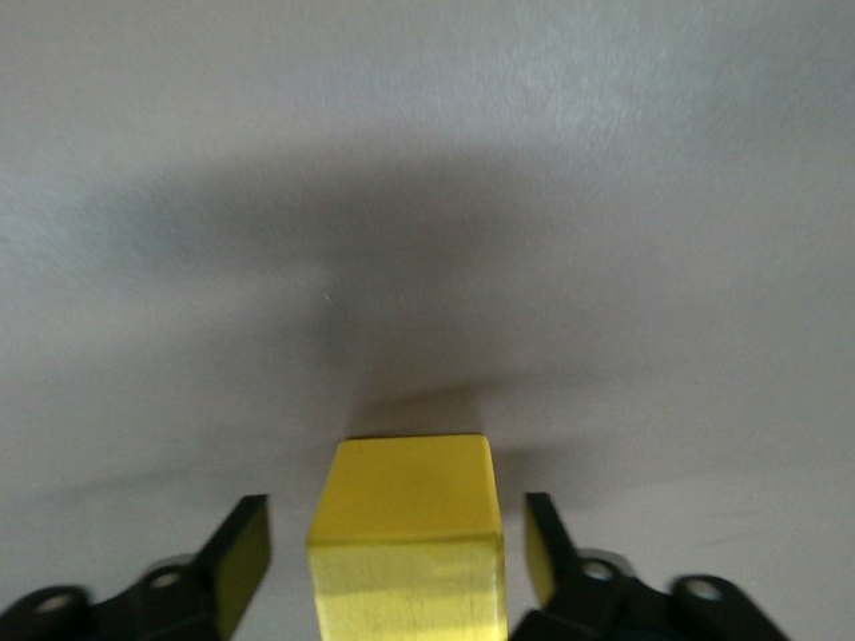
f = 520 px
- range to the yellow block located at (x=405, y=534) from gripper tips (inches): 1.6
